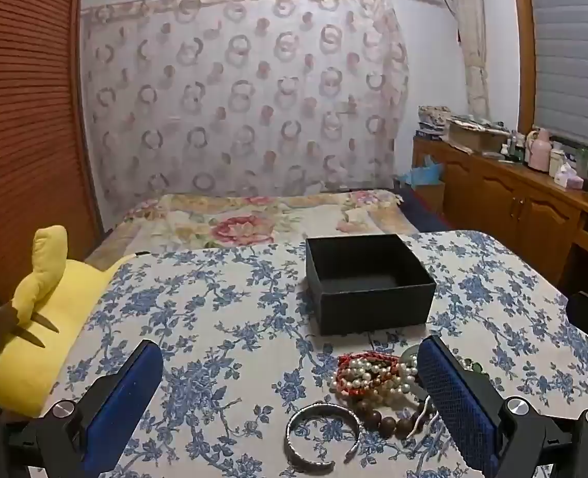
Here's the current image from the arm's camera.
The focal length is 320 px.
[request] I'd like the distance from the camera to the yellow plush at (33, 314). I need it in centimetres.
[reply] 45 cm
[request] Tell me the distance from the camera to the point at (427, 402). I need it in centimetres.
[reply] 23 cm
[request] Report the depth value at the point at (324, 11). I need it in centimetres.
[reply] 181 cm
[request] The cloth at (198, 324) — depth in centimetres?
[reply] 35 cm
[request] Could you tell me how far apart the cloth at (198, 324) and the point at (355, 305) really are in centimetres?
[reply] 18 cm
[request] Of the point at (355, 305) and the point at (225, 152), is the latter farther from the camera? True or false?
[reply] true
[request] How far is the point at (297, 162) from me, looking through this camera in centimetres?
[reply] 224 cm
